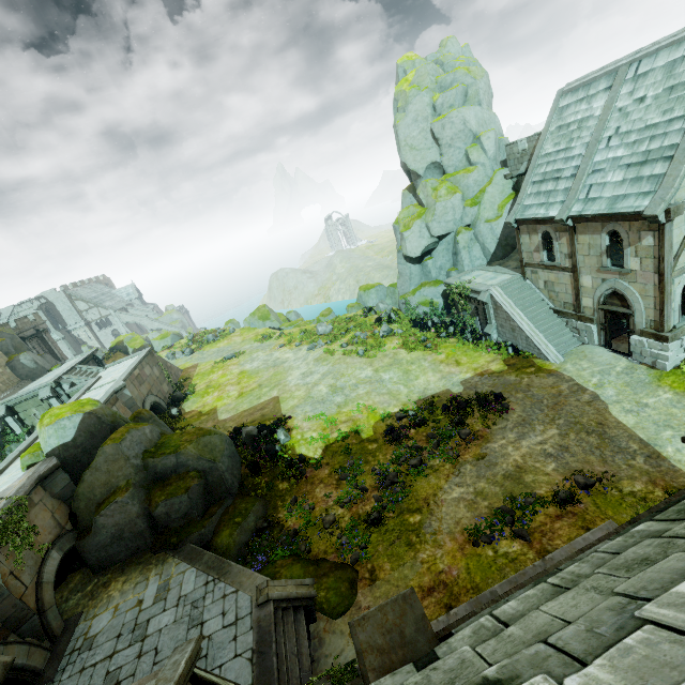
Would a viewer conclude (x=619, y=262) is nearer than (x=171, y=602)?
No

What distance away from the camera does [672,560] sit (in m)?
2.77

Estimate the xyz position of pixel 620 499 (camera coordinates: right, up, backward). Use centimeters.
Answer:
(961, -543, -1185)

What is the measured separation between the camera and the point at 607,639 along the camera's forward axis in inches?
87.6

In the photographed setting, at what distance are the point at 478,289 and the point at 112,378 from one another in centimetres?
2885

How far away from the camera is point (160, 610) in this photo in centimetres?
1288

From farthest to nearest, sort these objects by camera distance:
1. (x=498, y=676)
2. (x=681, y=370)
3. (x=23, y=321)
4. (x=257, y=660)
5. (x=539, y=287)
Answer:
(x=23, y=321)
(x=539, y=287)
(x=681, y=370)
(x=257, y=660)
(x=498, y=676)

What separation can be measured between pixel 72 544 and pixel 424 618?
60.4 feet

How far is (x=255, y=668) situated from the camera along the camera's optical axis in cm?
1005

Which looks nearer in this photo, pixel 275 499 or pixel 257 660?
pixel 257 660

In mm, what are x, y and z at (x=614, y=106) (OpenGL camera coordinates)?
(13036, 11294, -16391)

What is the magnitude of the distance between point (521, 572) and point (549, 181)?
19.4 metres

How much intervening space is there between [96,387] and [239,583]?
21.1 m

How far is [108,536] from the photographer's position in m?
15.5

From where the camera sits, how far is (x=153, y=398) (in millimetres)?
28656

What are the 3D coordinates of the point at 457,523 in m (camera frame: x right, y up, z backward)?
(4.39, -6.92, -13.06)

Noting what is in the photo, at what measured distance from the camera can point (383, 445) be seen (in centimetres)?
1834

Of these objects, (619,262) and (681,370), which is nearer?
(681,370)

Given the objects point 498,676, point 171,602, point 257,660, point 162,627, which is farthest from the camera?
point 171,602

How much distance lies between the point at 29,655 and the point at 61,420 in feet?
29.1

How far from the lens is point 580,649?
7.43 feet

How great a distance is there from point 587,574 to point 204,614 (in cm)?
1356

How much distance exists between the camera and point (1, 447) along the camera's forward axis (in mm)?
27031
